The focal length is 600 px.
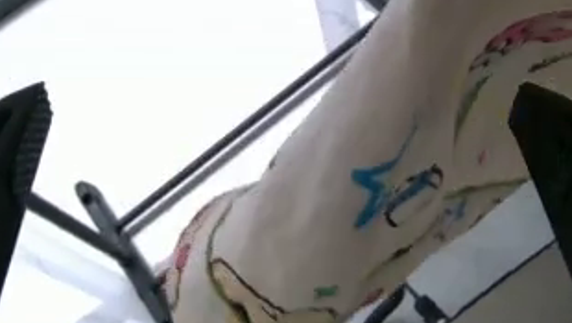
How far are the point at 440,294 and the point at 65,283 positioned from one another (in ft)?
1.839

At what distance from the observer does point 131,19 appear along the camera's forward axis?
43.47 inches

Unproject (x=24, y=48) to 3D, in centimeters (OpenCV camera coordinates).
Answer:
(-50.2, -21.7, 110.7)

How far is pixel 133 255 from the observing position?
92.8 cm

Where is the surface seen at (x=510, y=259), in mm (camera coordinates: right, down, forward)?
(318, 137, 905)

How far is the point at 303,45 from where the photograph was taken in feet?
3.452

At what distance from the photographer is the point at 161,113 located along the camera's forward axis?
3.400ft

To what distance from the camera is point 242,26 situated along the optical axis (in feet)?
3.532

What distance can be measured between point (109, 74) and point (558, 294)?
2.565ft

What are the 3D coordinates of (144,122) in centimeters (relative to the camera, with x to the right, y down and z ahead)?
(-24.6, -6.8, 103.3)

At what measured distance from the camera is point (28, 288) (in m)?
0.920

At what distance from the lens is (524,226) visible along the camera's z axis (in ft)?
3.002

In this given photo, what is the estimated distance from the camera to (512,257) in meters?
0.906

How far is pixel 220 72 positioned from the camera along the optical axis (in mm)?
1051

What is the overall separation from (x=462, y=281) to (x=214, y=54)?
1.796 ft
